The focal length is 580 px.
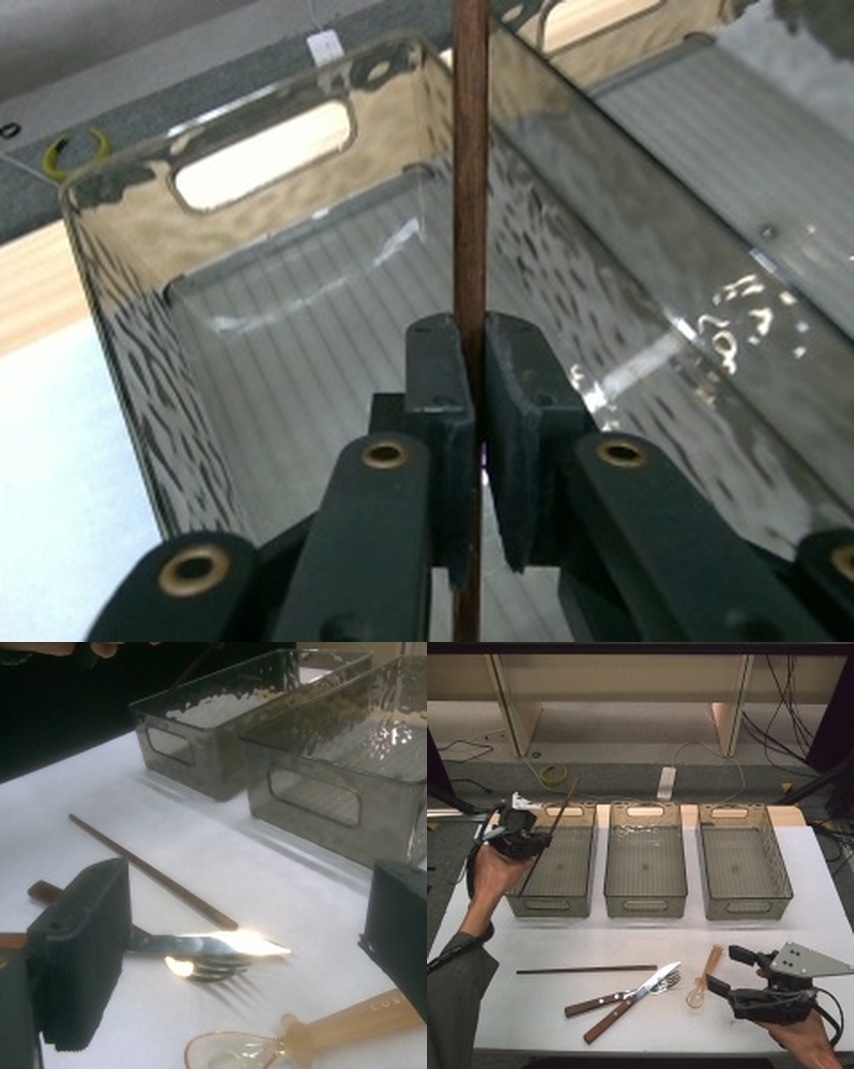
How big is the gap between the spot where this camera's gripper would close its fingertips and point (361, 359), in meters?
0.143

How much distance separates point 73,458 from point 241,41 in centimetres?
150.0

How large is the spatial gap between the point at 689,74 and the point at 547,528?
0.325 m

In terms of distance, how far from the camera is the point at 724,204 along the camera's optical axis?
0.276 meters

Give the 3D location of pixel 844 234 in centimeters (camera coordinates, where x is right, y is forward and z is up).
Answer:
(19.0, 26.3, 3.9)

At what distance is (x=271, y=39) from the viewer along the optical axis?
1476mm

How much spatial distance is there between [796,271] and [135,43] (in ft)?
5.672

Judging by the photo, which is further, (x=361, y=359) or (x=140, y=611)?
(x=361, y=359)

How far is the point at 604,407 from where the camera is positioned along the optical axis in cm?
22.7

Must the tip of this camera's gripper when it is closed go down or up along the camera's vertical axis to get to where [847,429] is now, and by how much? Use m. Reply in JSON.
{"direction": "down", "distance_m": 0.025}

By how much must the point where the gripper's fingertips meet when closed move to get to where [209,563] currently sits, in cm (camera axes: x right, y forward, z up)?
(-3.0, -5.8, -1.6)

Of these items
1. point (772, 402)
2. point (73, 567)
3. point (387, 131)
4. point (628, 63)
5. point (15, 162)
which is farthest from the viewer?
point (15, 162)

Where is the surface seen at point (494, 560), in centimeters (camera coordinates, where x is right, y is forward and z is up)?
(2.4, 20.8, -8.6)

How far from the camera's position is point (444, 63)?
0.765 ft

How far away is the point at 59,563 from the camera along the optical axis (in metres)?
0.223

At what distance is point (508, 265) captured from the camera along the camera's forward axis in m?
0.265

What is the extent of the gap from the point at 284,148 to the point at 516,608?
0.207m

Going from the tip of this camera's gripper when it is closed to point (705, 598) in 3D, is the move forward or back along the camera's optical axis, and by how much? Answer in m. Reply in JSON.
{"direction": "back", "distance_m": 0.067}

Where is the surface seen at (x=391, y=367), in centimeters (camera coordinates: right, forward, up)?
(-1.6, 24.9, -2.0)

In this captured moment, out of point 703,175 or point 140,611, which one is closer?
point 140,611

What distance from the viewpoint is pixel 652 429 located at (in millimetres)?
216

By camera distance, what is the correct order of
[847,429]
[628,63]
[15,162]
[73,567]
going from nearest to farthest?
1. [847,429]
2. [73,567]
3. [628,63]
4. [15,162]

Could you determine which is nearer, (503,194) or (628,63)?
(503,194)

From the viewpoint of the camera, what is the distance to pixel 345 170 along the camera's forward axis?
28.4 cm

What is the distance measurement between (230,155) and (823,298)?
10.24 inches

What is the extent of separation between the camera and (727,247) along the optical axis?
7.34 inches

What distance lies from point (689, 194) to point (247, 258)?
0.653 ft
